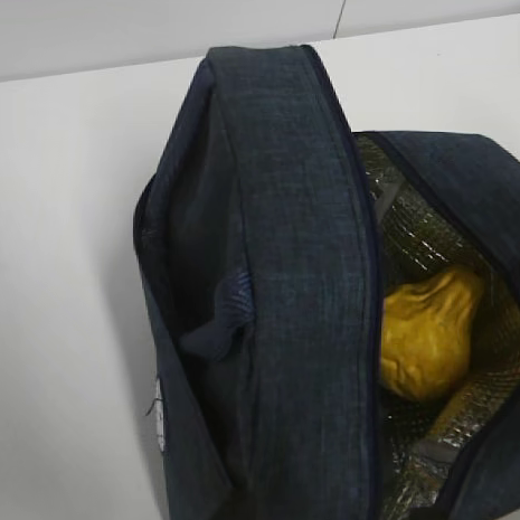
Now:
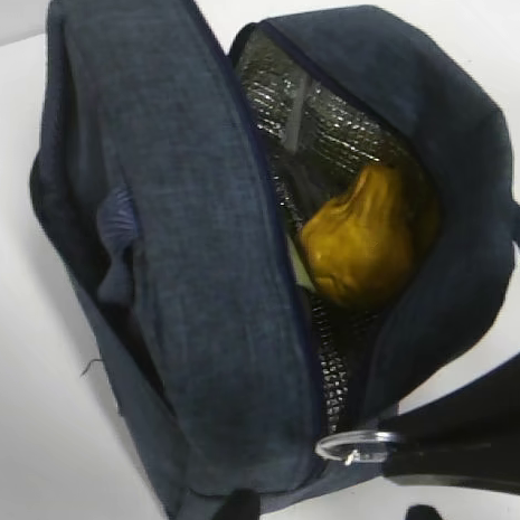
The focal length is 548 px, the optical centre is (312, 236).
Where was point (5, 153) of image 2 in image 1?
[97, 179]
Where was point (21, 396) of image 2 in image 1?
[69, 420]
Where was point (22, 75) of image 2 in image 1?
[126, 108]
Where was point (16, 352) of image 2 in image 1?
[72, 375]
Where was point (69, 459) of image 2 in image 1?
[102, 494]
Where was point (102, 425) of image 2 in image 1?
[139, 466]
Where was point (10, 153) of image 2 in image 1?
[102, 180]
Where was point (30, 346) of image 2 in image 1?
[86, 371]
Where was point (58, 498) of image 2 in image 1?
out of view
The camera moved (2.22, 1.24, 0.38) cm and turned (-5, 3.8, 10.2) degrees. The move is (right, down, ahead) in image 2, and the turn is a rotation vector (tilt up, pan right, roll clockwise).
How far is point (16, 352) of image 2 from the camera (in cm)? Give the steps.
Match in image 1: (72, 375)
Lens distortion: small
With the camera's turn undone = (72, 375) rotated by (5, -3.8, -10.2) degrees = (58, 372)
Shift in x = 58 - 16 = 42 px
Pixels from centre = 58 - 312 = -254 px
Depth = (focal length * move right - pixels from centre * move ahead) / shift = (548 * 2.22 - (-254) * 0.38) / 42 = (1216.56 - (-96.52)) / 42 = 1313.08 / 42 = 31.3 cm
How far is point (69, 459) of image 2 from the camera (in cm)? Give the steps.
Match in image 1: (102, 494)
Lens distortion: small
With the camera's turn undone = (102, 494) rotated by (5, -3.8, -10.2) degrees = (113, 479)
Shift in x = 113 - 69 = 44 px
Pixels from centre = 113 - 312 = -199 px
Depth = (focal length * move right - pixels from centre * move ahead) / shift = (548 * 2.22 - (-199) * 0.38) / 44 = (1216.56 - (-75.62)) / 44 = 1292.18 / 44 = 29.4 cm
